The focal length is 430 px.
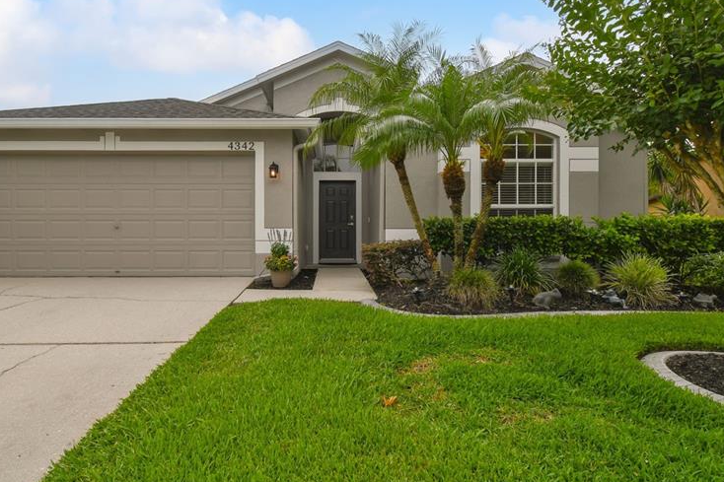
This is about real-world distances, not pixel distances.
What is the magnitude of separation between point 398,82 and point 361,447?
633cm

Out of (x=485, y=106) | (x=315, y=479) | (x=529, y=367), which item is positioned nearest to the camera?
(x=315, y=479)

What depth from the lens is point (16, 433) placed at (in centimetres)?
252

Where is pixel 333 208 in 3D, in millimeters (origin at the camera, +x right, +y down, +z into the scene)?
(-803, -913, 12005)

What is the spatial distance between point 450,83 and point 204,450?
5.69 meters

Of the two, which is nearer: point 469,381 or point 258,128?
point 469,381

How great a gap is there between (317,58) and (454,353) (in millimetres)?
8408

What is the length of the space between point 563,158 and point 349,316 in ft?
22.6

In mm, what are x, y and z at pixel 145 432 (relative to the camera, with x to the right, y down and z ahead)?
(-1263, 1113, 2432)

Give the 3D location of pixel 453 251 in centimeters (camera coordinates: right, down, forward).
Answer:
(163, 19, 788)

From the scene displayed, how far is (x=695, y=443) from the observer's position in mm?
2444

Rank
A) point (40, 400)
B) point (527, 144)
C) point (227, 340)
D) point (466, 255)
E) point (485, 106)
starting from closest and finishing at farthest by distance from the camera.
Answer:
point (40, 400)
point (227, 340)
point (485, 106)
point (466, 255)
point (527, 144)

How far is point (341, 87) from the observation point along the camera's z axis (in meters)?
7.63

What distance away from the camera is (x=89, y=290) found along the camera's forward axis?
705 cm

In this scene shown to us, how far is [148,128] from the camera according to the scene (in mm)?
8223

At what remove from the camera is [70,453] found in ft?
7.38

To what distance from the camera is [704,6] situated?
284cm

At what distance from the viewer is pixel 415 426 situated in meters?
2.58

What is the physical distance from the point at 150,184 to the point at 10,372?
226 inches

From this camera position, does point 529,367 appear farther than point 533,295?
No

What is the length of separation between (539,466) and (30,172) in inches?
400

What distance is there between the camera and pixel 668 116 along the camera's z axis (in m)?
3.15
